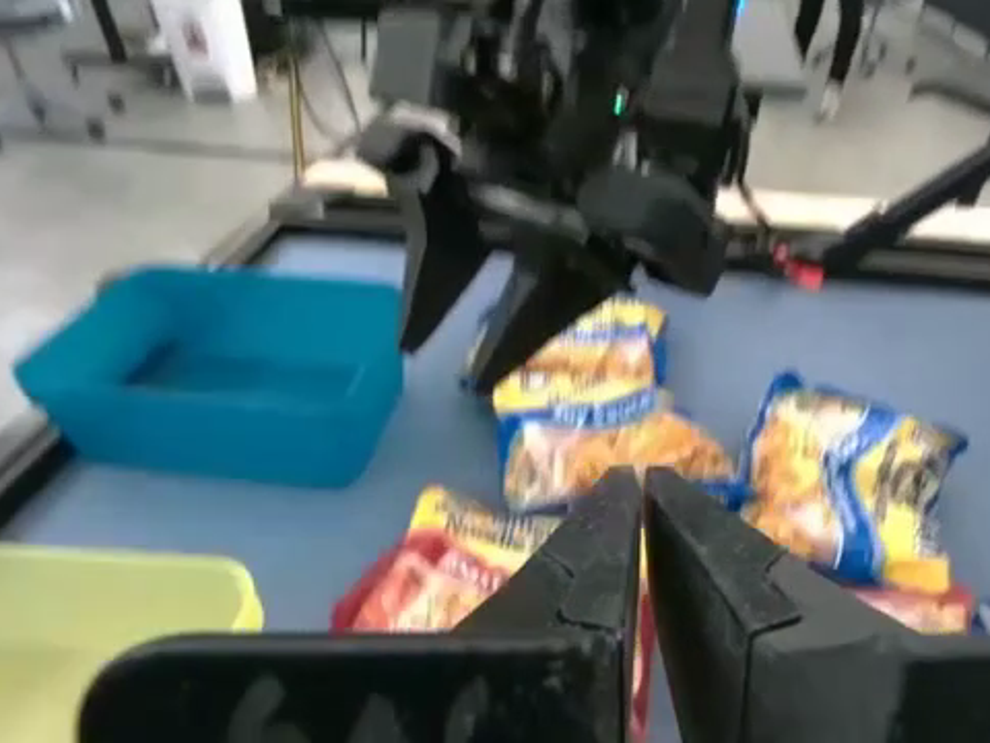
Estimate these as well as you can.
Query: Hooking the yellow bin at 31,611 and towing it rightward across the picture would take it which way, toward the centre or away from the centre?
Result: toward the centre
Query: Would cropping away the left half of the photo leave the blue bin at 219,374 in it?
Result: no
